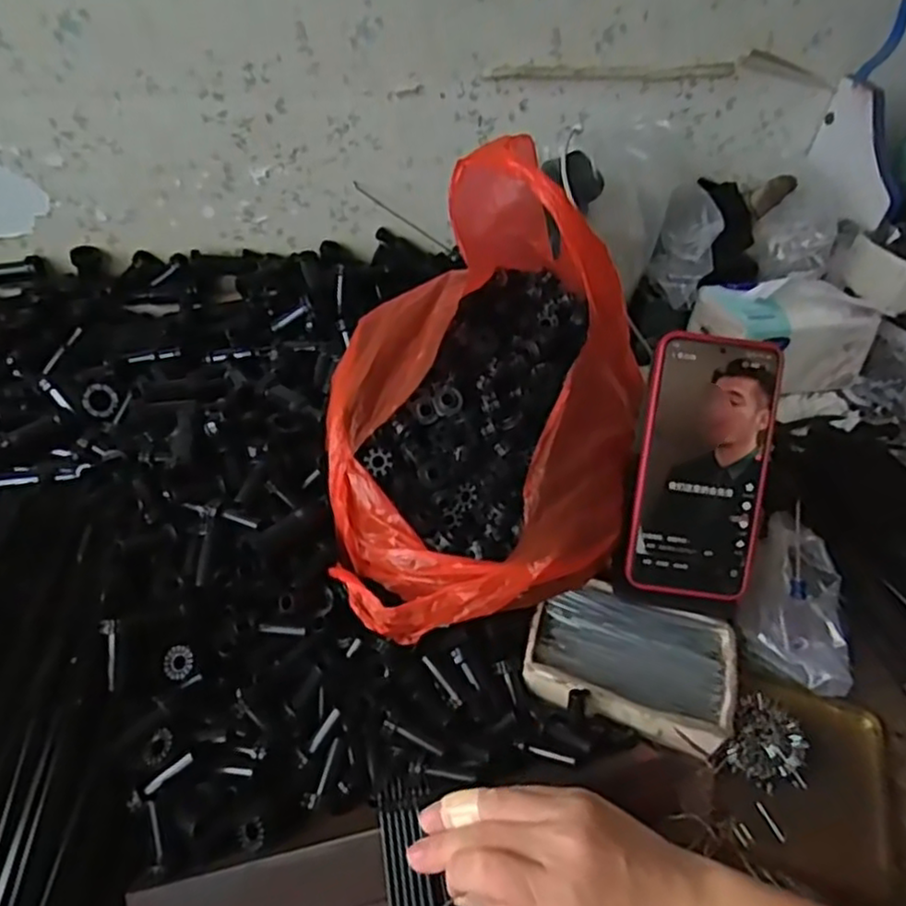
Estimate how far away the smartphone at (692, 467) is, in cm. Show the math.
Edge pixels: (721, 338), (683, 598)
Real span parallel to the image plane ≈ 16.6 cm
Span in pixels = √((721 - 683)² + (598 - 338)²) = 263 px
Focal length ≈ 700 px
Depth = focal length × real span / span in pixels = 700 × 16.6 / 263 = 44.2 cm
